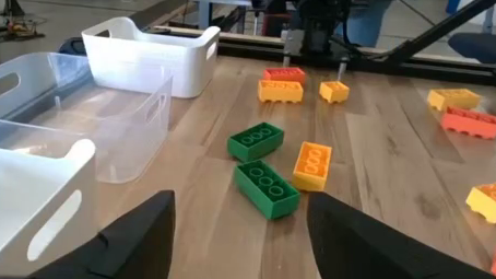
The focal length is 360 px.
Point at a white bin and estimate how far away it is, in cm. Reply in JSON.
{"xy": [185, 55], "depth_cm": 50.1}
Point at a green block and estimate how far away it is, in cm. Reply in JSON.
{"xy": [274, 197], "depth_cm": 31.7}
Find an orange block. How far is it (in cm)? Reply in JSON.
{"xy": [471, 123], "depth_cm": 46.9}
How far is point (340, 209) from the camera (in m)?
0.091
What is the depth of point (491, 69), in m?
0.658
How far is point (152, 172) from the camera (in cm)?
37.7
